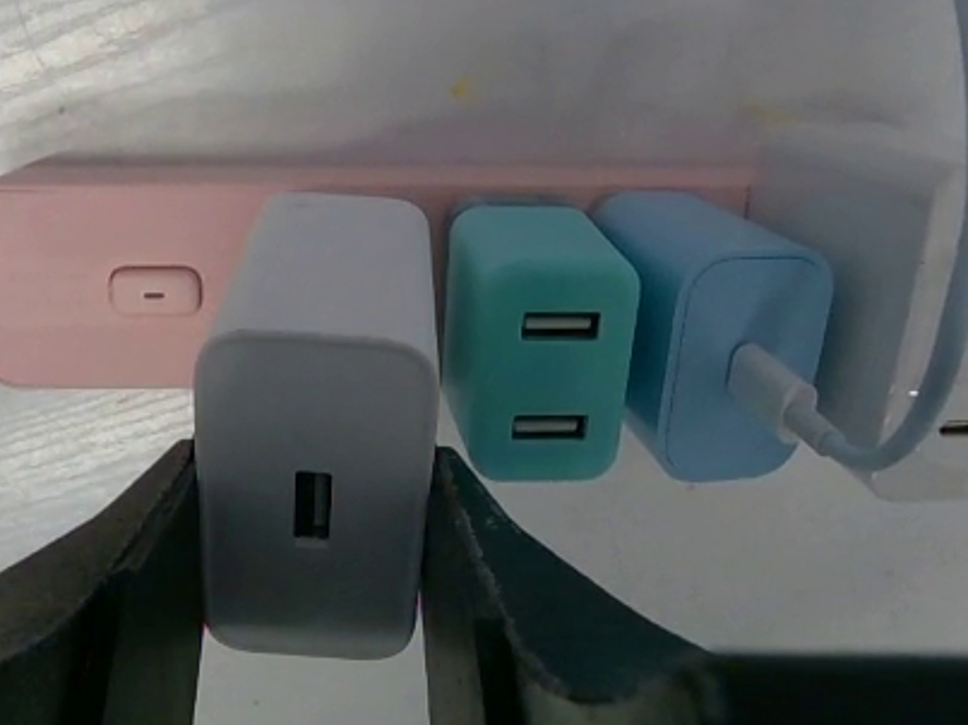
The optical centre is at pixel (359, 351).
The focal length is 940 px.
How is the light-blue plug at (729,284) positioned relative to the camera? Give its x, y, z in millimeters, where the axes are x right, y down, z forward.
[59, -11, 149]
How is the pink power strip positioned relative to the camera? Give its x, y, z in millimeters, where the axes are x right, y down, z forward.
[-51, -18, 186]
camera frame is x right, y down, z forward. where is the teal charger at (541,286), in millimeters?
[28, -10, 147]
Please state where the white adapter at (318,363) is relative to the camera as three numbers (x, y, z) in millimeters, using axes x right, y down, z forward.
[-5, 1, 120]
